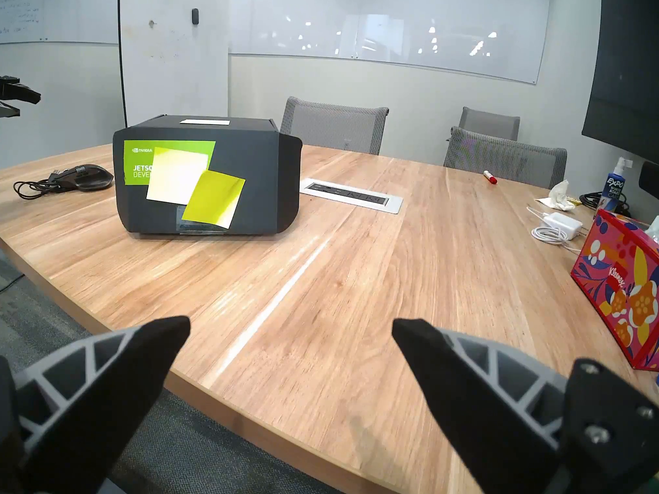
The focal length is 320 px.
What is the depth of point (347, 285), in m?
0.397
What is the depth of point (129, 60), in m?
2.067
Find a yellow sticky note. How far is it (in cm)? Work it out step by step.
Location: (214, 199)
Edge pixels: (205, 223), (222, 173)
Size in the image = √((222 − 205)² + (223 − 173)²) = 53 px
True size ≈ 7.6 cm
Depth = focal length × true size ÷ size in the image = 320 × 7.6 ÷ 53 = 45.9 cm
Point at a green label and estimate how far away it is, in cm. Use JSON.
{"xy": [139, 152], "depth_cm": 43.6}
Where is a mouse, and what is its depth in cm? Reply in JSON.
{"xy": [87, 177], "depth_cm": 63.3}
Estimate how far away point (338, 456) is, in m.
0.205
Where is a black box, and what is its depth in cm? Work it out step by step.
Location: (249, 148)
Edge pixels: (115, 174), (299, 175)
Size in the image = √((299 − 115)² + (175 − 174)²) = 184 px
True size ≈ 27.7 cm
Depth = focal length × true size ÷ size in the image = 320 × 27.7 ÷ 184 = 48.2 cm
